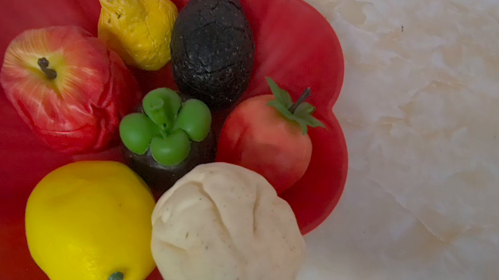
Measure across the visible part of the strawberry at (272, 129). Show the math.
Actual size ≈ 5.3 cm
Opposite edges: (234, 109), (311, 150)
Apparent size = √((311 − 234)² + (150 − 109)²) = 87 px
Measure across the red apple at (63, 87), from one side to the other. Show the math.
Actual size ≈ 6.0 cm
Opposite edges: (29, 125), (104, 44)
Apparent size = √((104 − 29)² + (125 − 44)²) = 110 px
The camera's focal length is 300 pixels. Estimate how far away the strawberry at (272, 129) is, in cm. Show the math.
Depth = focal length × actual size / apparent size = 300 × 5.3 / 87 = 18.3 cm
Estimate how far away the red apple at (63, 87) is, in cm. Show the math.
Depth = focal length × actual size / apparent size = 300 × 6.0 / 110 = 16.4 cm
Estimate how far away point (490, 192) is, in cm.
25.0
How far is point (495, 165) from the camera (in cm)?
25.6
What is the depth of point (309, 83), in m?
0.213
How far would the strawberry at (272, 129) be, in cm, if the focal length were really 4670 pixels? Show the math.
Depth = focal length × actual size / apparent size = 4670 × 5.3 / 87 = 284.5 cm
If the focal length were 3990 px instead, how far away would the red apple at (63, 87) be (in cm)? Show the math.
Depth = focal length × actual size / apparent size = 3990 × 6.0 / 110 = 217.6 cm
